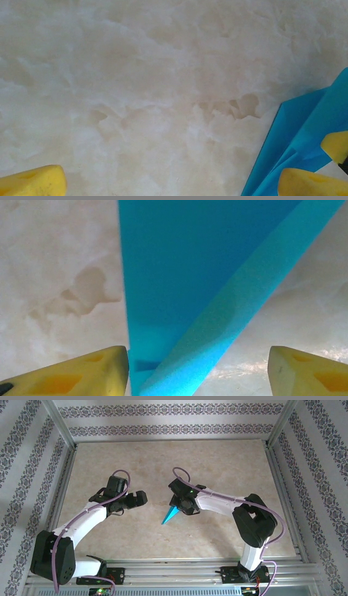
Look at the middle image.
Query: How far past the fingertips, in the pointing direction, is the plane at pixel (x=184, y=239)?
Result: around 0.044m
